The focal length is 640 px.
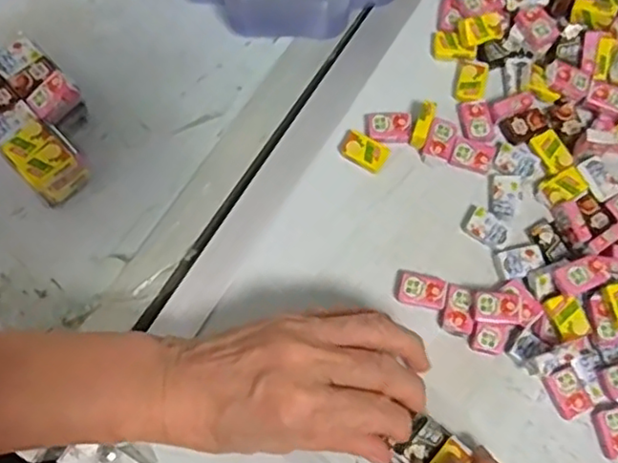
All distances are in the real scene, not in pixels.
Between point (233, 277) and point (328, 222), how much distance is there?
2.56 inches

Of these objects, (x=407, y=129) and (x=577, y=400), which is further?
(x=407, y=129)

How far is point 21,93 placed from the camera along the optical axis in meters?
0.367

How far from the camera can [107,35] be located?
1.376 feet

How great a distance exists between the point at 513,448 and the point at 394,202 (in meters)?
0.155

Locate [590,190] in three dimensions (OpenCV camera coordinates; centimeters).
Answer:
(16.8, -2.4, 37.3)

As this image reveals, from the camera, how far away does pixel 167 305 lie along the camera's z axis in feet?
1.190

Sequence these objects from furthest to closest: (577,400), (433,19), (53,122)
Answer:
1. (433,19)
2. (53,122)
3. (577,400)

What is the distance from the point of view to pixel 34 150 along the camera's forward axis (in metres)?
0.355

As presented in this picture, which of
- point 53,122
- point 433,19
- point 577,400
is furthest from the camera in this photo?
point 433,19

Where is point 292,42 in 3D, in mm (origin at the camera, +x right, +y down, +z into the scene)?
(-10, -123, 415)

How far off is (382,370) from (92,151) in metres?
0.224

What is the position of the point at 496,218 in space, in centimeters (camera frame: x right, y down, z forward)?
(11.0, -0.8, 36.9)

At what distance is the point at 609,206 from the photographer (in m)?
0.368

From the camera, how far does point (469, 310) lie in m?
0.351

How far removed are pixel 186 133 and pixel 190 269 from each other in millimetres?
89

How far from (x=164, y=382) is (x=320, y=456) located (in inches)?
3.97

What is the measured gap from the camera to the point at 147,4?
424 millimetres

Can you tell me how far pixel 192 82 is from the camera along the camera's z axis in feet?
1.344

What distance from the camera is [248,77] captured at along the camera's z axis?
41.0 cm

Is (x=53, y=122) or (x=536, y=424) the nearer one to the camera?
(x=536, y=424)

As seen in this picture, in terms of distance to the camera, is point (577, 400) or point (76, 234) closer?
point (577, 400)

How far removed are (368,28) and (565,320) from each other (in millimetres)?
220
